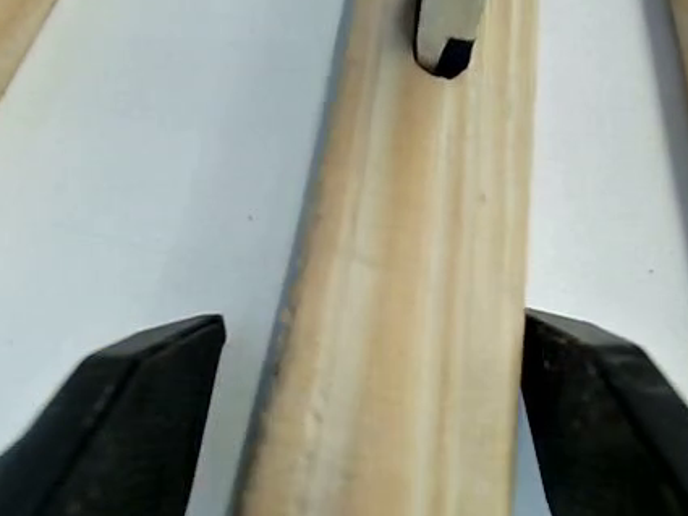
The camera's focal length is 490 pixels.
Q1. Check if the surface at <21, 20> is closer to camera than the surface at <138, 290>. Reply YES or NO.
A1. NO

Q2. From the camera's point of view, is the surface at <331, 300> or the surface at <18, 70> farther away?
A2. the surface at <18, 70>

